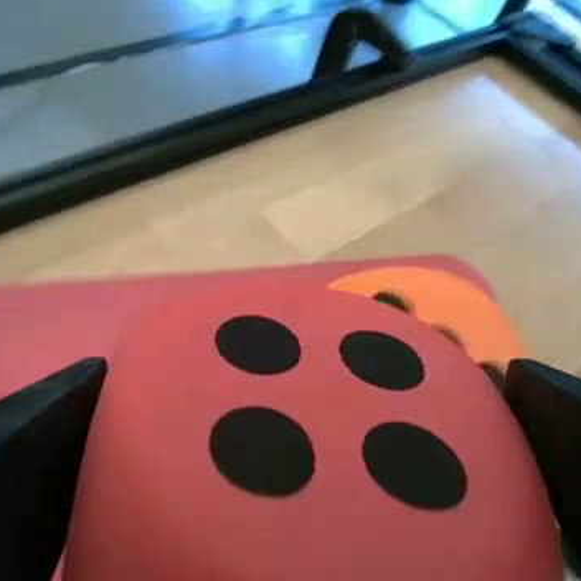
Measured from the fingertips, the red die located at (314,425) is 3 cm away.
